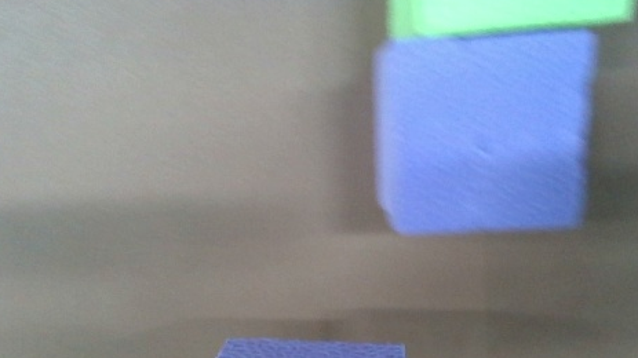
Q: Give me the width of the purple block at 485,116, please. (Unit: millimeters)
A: 64 mm
